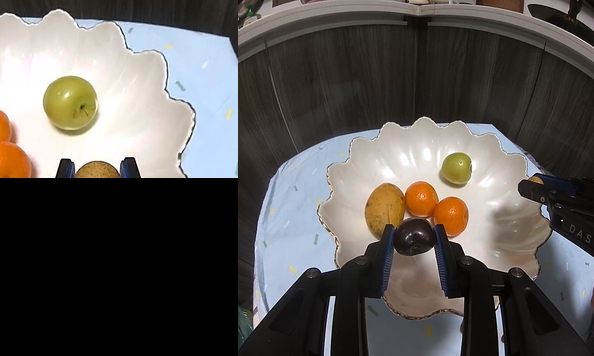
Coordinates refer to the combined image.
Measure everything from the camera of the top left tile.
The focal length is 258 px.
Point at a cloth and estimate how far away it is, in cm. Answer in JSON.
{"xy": [218, 111], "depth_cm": 25.2}
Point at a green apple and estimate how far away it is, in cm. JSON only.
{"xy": [70, 102], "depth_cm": 21.3}
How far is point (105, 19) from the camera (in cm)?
60.9
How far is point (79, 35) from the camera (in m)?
0.262
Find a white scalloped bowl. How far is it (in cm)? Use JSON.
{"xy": [9, 70], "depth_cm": 27.7}
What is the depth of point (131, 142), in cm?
21.7
